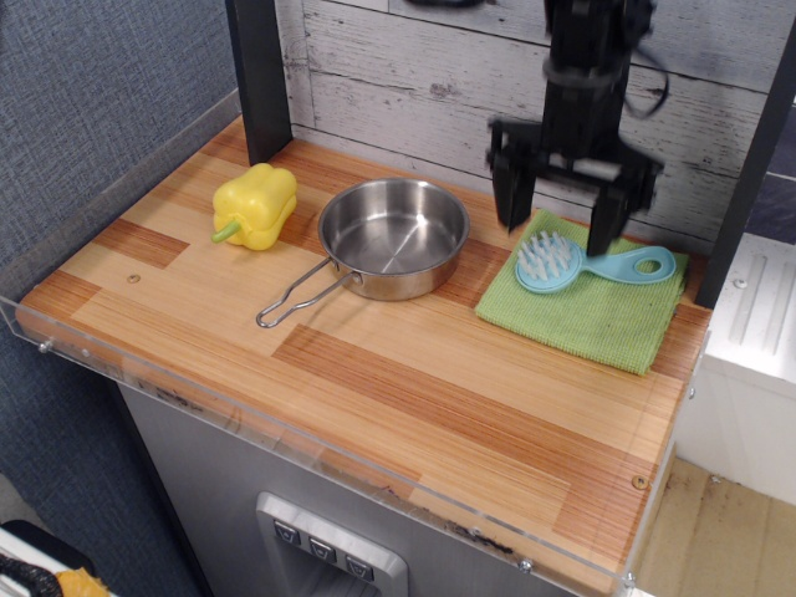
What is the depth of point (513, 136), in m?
0.445
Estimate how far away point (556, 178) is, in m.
0.434
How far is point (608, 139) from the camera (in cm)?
41.7
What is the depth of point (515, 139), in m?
0.441
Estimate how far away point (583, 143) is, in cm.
40.3
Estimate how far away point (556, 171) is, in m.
0.431
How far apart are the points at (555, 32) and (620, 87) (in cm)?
5.7
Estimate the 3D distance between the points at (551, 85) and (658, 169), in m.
0.071
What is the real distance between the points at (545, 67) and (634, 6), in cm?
5.1
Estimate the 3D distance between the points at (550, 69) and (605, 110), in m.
0.042
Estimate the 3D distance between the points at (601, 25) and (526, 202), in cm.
13.0
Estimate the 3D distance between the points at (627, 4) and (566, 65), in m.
0.043
